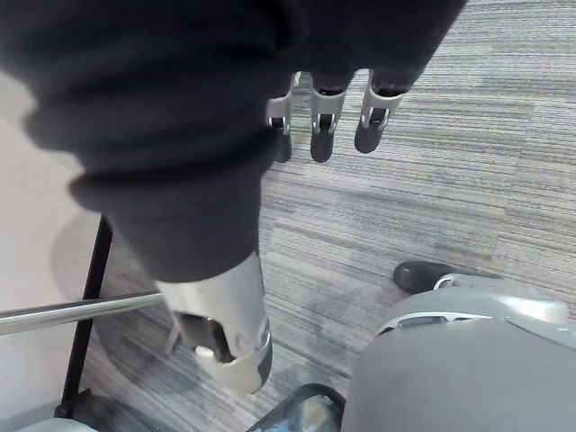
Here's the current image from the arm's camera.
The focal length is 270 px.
Does point column 456, row 244 sit beyond the 25 cm mark from the camera?
yes
Need to know how much deeper point column 550, row 148 is than point column 373, row 89. (Unit: cm)
37.0 cm
Between point column 255, row 282 and point column 550, row 148, what's the distance? (Unit: cm)
63.7 cm
Which is farther away in this picture, point column 130, row 362 or point column 328, row 104?
point column 130, row 362
Camera distance of point column 255, row 282? (Unit: cm)
8.6 cm
